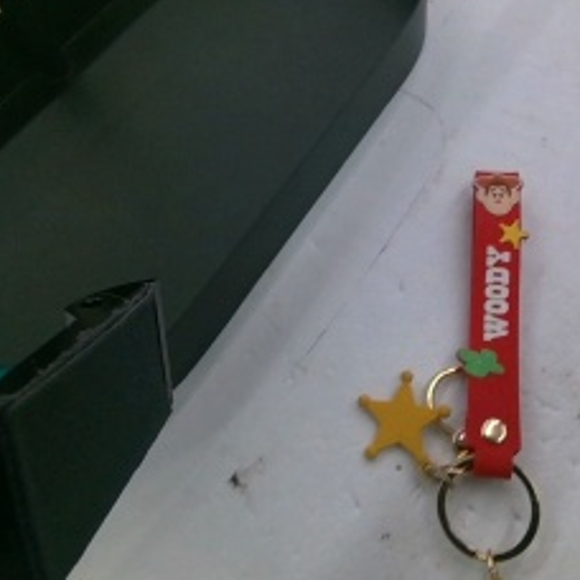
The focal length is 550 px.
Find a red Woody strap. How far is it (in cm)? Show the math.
Position in the image: (489, 357)
Edges: (489, 477), (496, 174)
Apparent span = √((496 − 489)² + (477 − 174)²) = 303 px
Physical span ≈ 10.5 cm
Distance = focal length × physical span / apparent span = 550 × 10.5 / 303 = 19.1 cm
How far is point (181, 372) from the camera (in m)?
0.188
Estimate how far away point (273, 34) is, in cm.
25.9
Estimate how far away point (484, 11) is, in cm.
26.1
